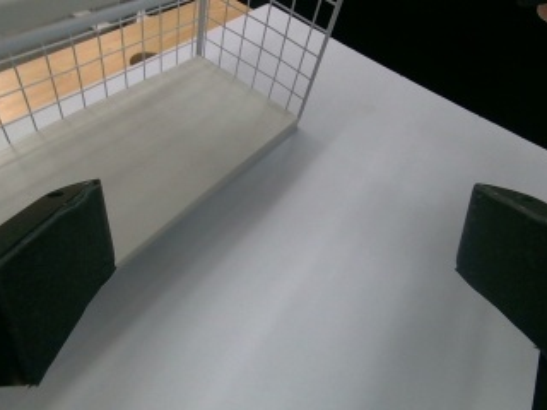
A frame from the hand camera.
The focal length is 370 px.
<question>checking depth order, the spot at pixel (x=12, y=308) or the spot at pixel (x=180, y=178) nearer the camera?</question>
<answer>spot at pixel (x=12, y=308)</answer>
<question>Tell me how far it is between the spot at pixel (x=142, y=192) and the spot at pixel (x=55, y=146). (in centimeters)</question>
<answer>9.1</answer>
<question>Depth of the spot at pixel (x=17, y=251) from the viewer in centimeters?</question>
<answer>6.2</answer>
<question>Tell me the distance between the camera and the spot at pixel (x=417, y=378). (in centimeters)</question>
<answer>28.1</answer>
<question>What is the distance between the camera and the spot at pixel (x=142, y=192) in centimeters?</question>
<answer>31.0</answer>
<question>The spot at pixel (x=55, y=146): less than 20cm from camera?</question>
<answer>nope</answer>
